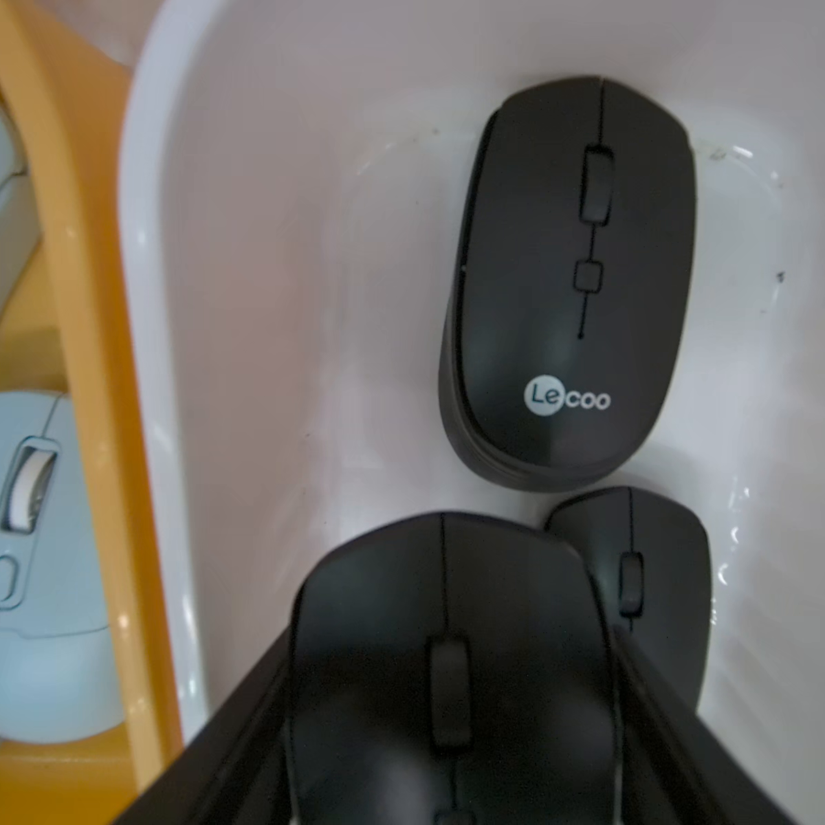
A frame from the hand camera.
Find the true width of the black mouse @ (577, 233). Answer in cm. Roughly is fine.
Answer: 6
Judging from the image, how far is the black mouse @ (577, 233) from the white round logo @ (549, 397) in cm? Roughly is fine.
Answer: 4
